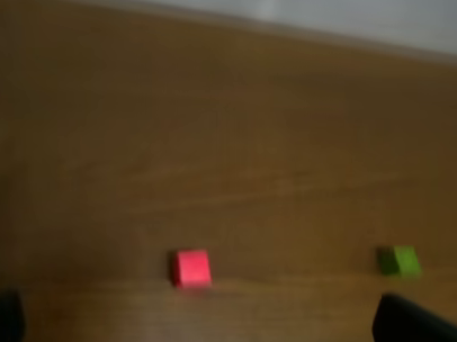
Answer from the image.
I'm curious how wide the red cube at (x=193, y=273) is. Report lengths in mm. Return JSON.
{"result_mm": 31}

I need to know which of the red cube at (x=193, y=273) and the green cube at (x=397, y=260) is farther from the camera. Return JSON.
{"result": "green cube"}

